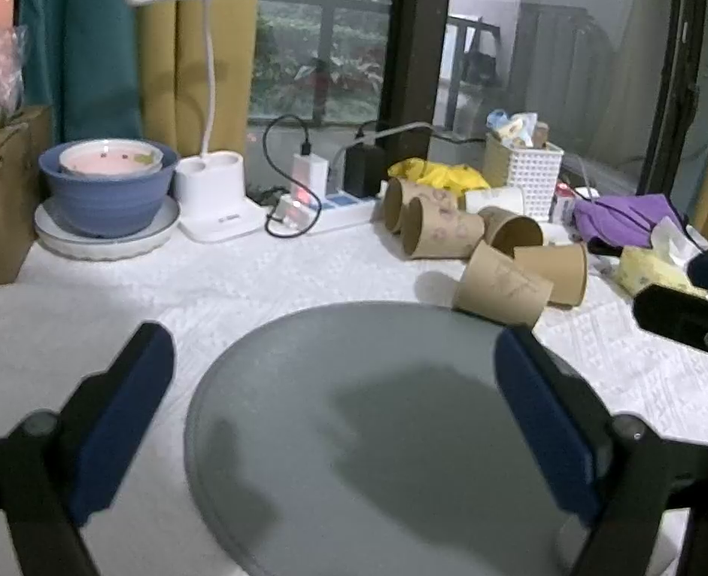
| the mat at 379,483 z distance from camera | 26.8 cm. |
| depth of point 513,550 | 22.8 cm. |
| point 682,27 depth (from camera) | 83.7 cm. |
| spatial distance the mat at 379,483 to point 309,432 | 5.9 cm. |
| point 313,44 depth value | 63.4 cm. |
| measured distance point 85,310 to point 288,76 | 47.2 cm. |
